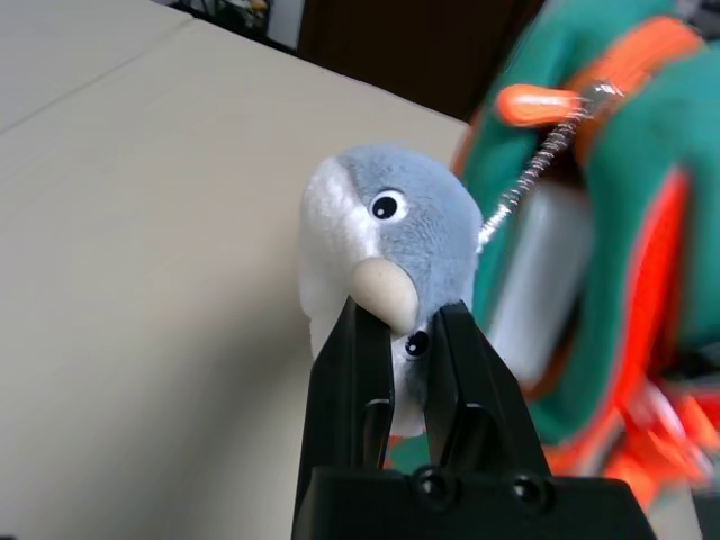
### How far off is the surface at [405, 393] from the grey plush charm seen at [383, 253]?
4 cm.

### In this image, which is closer: the surface at [486, 421] or the grey plush charm seen at [383, 253]?
The surface at [486, 421].

### Where along the depth axis is the surface at [421, 279], counting from the camera?
11 cm.

### How far is the surface at [491, 485] located from the surface at [401, 251]?
6 cm.

### What distance is the surface at [401, 251] from the camera at?
11 cm.

### Quick sanity check: the surface at [405, 393] more than 30 cm out from the camera? True or false?
False.

